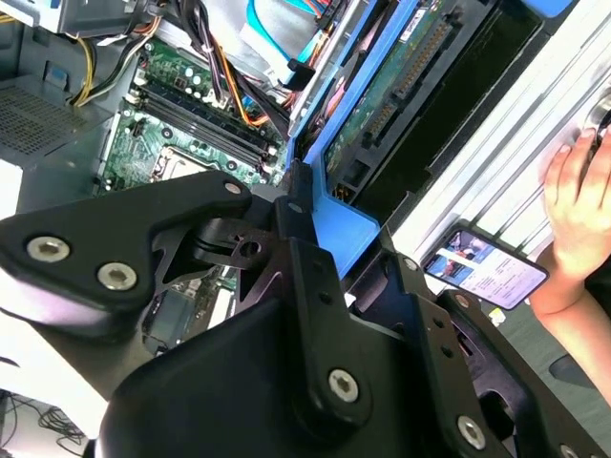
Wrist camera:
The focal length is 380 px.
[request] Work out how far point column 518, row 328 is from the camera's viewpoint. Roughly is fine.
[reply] 171 centimetres or so.
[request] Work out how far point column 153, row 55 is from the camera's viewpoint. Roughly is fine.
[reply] 36 centimetres or so.
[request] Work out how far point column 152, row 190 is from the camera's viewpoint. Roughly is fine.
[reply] 9 centimetres or so.
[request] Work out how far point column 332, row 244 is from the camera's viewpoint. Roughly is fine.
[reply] 13 centimetres or so.
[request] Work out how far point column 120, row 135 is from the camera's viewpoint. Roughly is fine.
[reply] 40 centimetres or so.
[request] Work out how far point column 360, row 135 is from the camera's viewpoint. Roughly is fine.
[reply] 13 centimetres or so.
